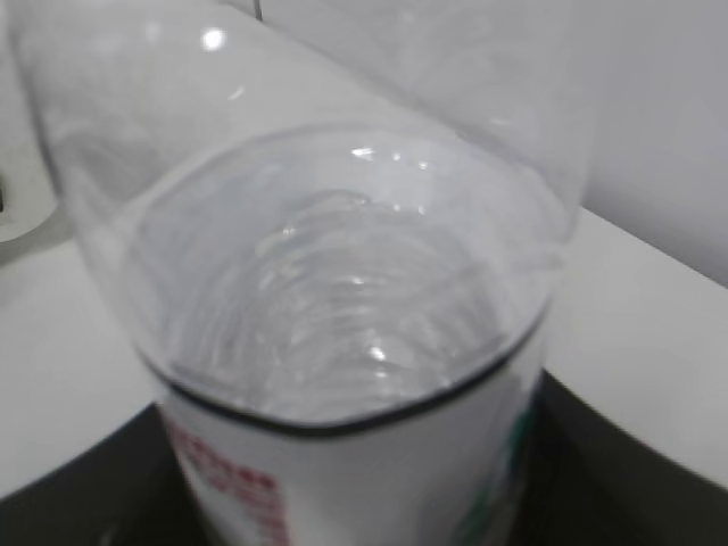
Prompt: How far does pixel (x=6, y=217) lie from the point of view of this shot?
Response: 33.7cm

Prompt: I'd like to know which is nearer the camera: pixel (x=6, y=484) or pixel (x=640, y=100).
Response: pixel (x=6, y=484)

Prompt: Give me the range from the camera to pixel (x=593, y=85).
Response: 29.9cm

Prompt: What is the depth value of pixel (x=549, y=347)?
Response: 28.7cm

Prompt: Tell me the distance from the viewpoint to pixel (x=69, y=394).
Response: 26.9cm

